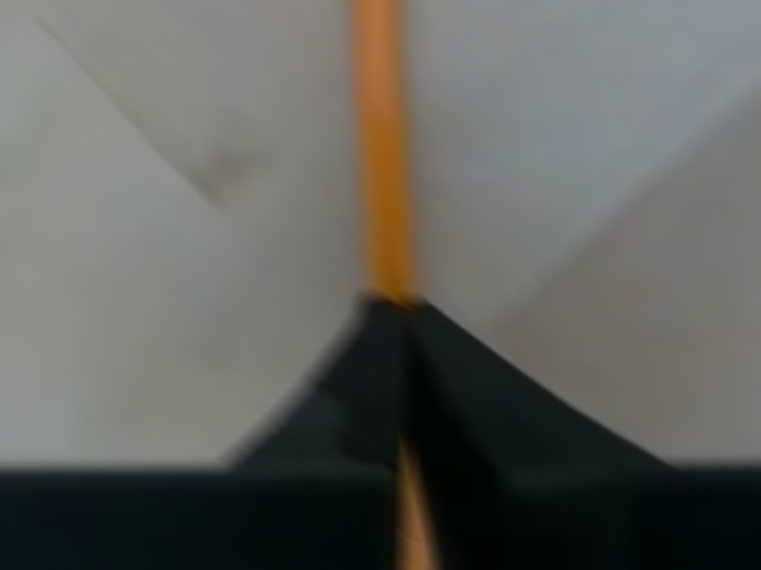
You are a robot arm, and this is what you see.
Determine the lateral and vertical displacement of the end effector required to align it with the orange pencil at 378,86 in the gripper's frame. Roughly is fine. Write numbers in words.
four millimetres to the left, then thirty-eight millimetres up

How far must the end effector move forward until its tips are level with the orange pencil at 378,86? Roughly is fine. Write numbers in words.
twelve millimetres

